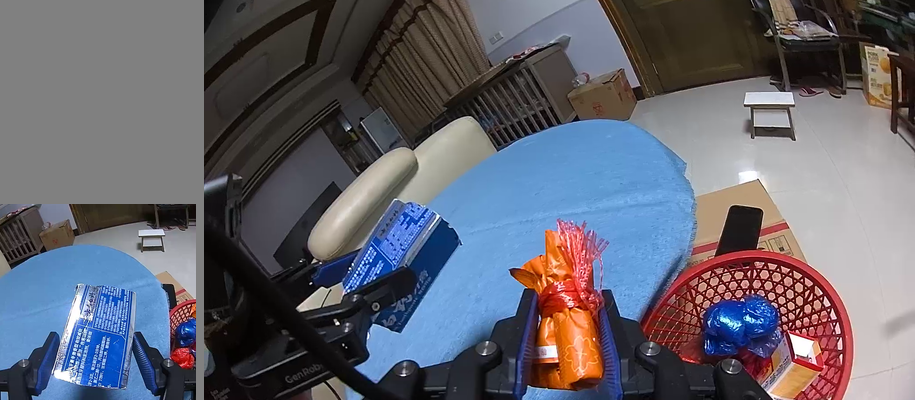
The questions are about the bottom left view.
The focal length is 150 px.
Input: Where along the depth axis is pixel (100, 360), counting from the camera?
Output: 98 mm
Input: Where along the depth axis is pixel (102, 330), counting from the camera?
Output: 110 mm
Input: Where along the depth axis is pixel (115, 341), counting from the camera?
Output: 108 mm
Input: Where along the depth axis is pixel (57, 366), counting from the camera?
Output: 91 mm
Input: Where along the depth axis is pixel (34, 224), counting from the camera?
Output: 1841 mm
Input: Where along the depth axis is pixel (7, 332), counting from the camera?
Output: 381 mm
